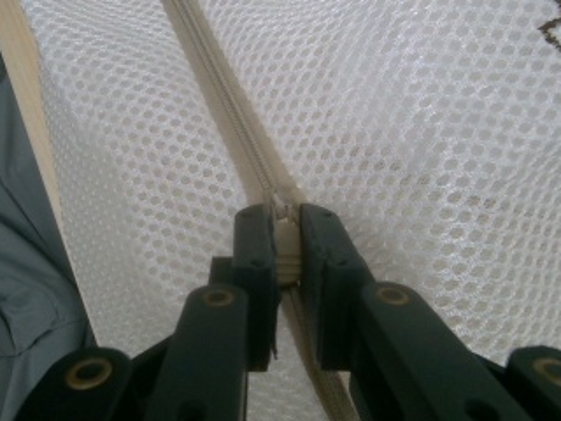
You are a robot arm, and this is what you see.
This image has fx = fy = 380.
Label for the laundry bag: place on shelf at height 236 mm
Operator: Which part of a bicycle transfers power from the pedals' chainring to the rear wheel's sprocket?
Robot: The chain
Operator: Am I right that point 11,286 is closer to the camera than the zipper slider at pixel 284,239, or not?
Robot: no
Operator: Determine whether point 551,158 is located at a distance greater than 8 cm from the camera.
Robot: yes
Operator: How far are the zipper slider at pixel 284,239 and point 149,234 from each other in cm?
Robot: 3.6 cm
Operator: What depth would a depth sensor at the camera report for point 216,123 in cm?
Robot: 10.9 cm
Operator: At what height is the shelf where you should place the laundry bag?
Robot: 236 mm
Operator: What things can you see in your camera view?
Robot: I can see my dark gripper fingers, a beige zipper, netted fabric, some grey-blue cloth and a strip of pale wood-coloured surface.
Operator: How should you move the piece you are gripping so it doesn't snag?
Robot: Keep a firm grip and pull it smoothly along the line of the track, without tugging sideways.
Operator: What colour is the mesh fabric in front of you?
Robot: The mesh fabric is white.
